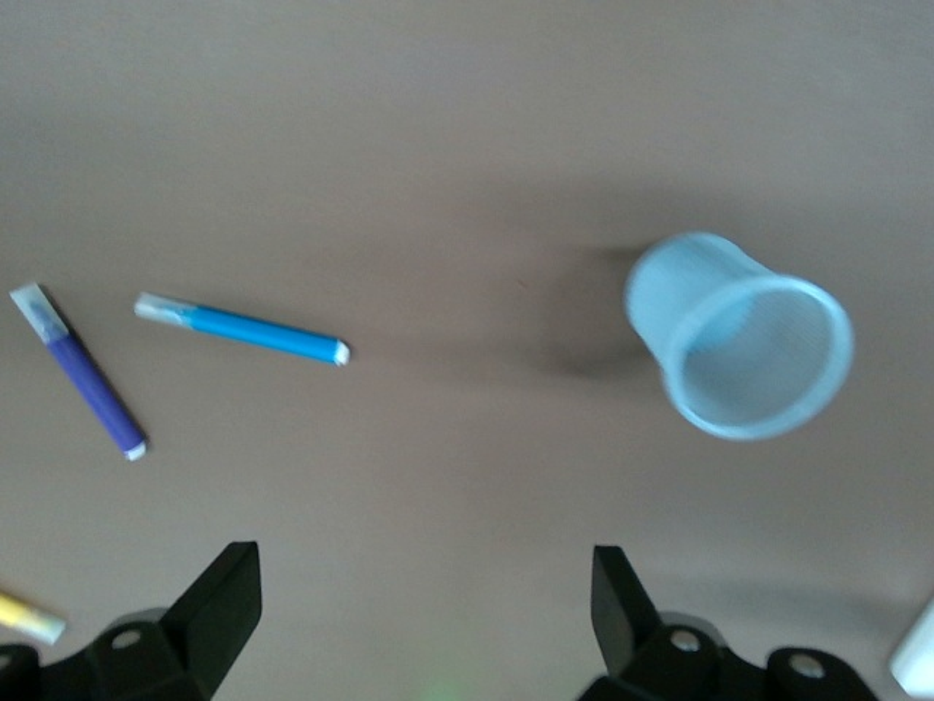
viewer distance to the pale blue cup: 35.7 centimetres
viewer distance to the table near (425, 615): 49.4 centimetres
longest extent of the pale blue cup: 12.9 centimetres
object width the pale blue cup: 8.5 centimetres
